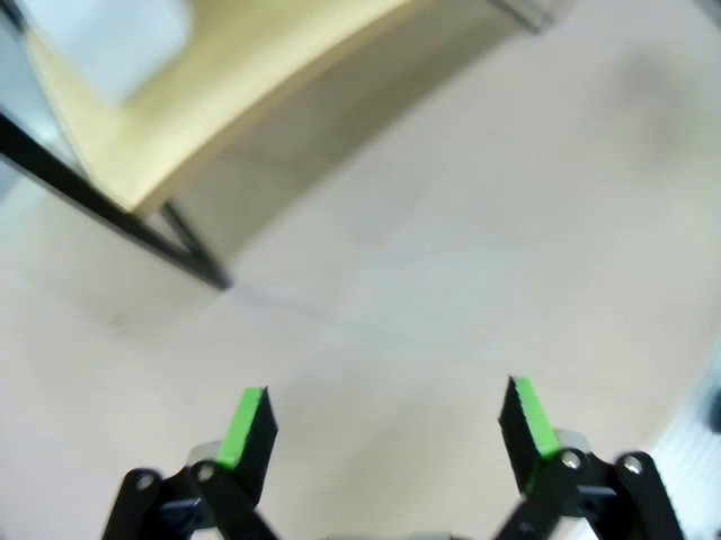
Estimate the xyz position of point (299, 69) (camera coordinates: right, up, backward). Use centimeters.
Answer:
(-3.5, 11.1, -18.0)

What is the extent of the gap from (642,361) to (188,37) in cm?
46.6

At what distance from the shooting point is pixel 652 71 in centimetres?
42.2

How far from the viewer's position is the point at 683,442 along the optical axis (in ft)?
1.097

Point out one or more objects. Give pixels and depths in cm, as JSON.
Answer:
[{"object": "shelf", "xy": [225, 80], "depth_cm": 17.5}]

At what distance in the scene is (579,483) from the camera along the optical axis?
0.086 m

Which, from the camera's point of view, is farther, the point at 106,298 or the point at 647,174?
the point at 647,174

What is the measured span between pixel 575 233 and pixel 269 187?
29.6cm

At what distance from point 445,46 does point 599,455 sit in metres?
0.457

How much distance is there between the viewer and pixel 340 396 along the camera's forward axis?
32.5cm

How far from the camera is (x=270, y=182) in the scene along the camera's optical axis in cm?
35.2

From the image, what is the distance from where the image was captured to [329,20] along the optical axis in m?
0.184

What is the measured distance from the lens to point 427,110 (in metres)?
0.375

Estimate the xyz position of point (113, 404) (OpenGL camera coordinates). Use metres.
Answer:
(-0.230, -0.102, -0.307)

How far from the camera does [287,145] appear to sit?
0.359 m

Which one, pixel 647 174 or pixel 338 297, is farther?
pixel 647 174

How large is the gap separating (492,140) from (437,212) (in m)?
0.103

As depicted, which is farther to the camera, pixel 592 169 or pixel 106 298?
pixel 592 169
